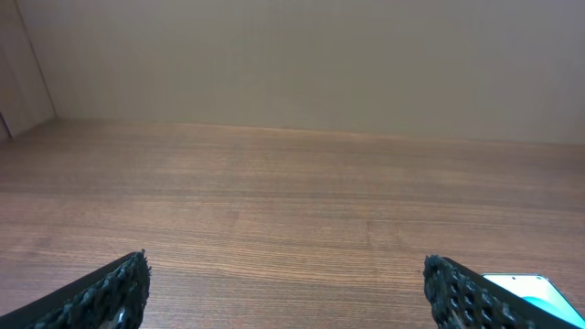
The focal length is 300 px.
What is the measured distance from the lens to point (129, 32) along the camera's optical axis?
54.9 cm

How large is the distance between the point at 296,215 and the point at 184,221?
0.465 feet

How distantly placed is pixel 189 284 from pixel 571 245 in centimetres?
44.7

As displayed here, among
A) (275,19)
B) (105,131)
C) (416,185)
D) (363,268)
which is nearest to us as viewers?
(363,268)

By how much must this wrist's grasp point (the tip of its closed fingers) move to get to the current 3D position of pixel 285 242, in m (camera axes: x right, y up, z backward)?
(-0.008, -0.055, -0.249)

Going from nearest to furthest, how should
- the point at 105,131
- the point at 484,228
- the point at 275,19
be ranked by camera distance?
the point at 484,228
the point at 275,19
the point at 105,131

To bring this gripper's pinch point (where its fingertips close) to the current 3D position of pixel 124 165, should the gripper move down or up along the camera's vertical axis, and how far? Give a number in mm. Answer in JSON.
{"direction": "up", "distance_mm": 34}

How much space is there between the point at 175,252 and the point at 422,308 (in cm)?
25.9

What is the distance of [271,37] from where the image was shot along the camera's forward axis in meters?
0.541

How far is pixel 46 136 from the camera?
0.556 meters

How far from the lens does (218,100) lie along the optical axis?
0.608 metres

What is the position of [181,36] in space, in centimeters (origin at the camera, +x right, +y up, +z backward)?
(-20.8, 24.2, -54.8)

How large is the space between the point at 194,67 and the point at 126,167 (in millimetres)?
233

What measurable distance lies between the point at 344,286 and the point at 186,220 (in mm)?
205

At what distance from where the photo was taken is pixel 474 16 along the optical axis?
1.669 ft

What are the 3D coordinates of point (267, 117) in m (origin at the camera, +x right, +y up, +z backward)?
(-0.054, 0.101, -0.622)

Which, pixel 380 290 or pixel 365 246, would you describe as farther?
pixel 365 246

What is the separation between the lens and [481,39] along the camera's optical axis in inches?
20.74

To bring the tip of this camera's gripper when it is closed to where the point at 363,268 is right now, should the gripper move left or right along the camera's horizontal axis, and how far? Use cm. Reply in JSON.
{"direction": "right", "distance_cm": 7.6}

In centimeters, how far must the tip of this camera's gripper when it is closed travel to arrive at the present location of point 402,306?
23.2

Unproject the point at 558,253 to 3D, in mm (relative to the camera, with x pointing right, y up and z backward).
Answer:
(313, -103, -345)

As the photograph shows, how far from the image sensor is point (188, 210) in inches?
15.23

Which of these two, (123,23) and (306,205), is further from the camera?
(123,23)

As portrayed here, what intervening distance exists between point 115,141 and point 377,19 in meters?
0.527

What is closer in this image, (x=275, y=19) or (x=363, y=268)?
(x=363, y=268)

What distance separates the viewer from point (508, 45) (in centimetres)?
52.9

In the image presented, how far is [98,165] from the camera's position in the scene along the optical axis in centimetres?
47.3
